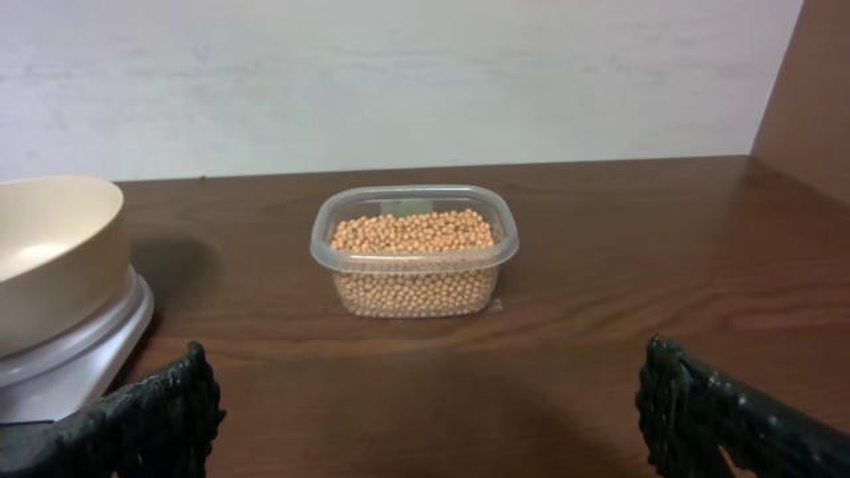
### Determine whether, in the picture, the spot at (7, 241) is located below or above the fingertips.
above

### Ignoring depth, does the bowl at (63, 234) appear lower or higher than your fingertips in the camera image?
higher

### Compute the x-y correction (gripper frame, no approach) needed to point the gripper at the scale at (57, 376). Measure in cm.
left by 23.6 cm / down by 12.6 cm

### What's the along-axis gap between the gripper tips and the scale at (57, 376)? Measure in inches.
5.5 in

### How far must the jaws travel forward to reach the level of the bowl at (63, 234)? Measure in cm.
24.7 cm

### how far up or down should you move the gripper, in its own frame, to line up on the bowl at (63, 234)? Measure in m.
down by 0.073 m

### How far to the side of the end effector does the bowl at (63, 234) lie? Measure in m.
left by 0.297 m

